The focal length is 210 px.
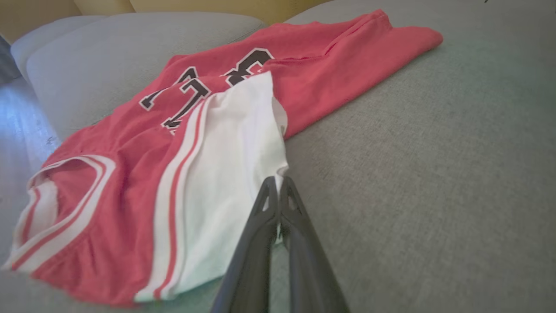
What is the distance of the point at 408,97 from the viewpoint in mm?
184

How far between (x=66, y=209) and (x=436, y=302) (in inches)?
9.92

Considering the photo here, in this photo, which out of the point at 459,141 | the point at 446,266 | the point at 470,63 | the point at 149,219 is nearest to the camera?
the point at 446,266

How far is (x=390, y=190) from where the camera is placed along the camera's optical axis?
0.129 metres

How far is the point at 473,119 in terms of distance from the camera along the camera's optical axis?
161 mm

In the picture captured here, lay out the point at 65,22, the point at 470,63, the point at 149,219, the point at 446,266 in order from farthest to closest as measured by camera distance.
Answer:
the point at 65,22
the point at 470,63
the point at 149,219
the point at 446,266

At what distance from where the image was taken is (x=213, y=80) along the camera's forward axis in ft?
0.708

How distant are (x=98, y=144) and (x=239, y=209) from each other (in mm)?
196

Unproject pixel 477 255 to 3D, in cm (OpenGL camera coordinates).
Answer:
(10.2, -5.1, -10.3)

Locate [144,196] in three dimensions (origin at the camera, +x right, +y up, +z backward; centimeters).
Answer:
(-8.8, -2.6, -13.9)

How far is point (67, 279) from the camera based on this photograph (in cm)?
10.7

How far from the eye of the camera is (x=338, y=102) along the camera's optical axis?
0.182m

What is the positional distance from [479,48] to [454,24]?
7.4cm

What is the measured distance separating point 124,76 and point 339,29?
16.39 inches

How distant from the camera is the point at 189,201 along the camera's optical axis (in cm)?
13.2

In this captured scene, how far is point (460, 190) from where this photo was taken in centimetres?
12.5

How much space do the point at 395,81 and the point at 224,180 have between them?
17.9cm

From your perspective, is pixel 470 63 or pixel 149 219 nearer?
pixel 149 219

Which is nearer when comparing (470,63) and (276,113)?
(276,113)

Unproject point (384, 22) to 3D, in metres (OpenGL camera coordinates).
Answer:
(0.130, 0.164, -0.262)

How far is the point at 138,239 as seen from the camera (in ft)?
0.395

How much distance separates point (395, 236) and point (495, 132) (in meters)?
0.122

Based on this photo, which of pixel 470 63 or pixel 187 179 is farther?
pixel 470 63
